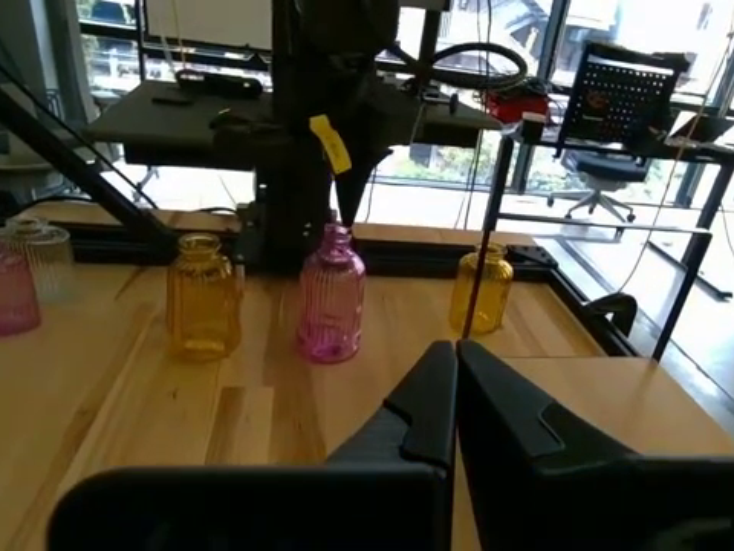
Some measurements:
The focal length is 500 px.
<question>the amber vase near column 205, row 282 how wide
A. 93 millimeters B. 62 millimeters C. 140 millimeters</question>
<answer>B</answer>
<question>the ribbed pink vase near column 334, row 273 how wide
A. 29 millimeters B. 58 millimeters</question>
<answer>B</answer>
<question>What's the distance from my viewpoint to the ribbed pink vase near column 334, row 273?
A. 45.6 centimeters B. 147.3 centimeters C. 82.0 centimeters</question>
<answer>A</answer>
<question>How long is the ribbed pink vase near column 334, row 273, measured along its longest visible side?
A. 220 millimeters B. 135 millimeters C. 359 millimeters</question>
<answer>B</answer>
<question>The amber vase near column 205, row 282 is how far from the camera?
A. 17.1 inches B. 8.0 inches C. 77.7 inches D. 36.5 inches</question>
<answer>A</answer>
